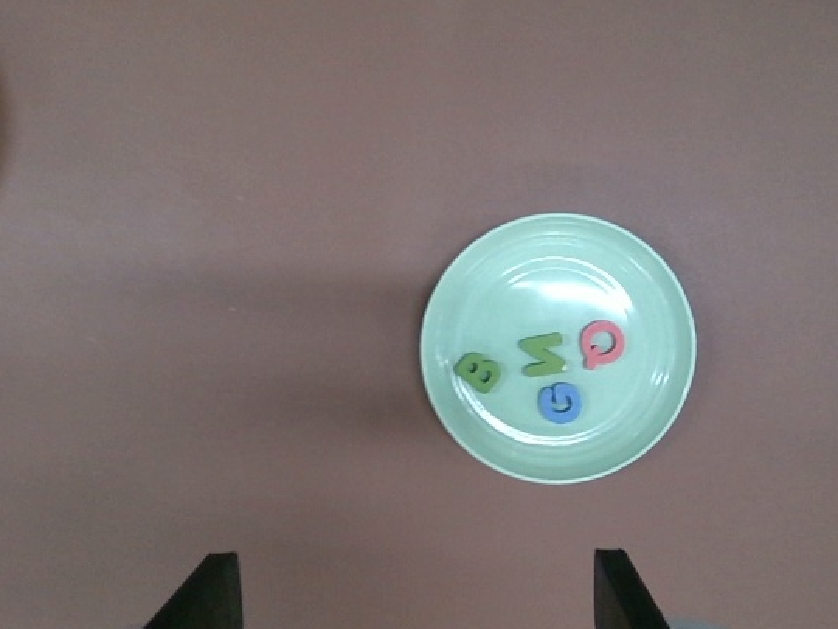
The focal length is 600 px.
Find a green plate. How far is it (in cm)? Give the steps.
Position in the image: (557, 347)
Opposite edges: (421, 347), (696, 347)
Apparent size = 696 - 421 = 275 px
Physical size ≈ 19.8 cm
Distance from the camera = focal length × physical size / apparent size = 600 × 19.8 / 275 = 43.2 cm
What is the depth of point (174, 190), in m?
0.472
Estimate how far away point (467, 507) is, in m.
0.478
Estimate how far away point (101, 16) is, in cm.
46.5
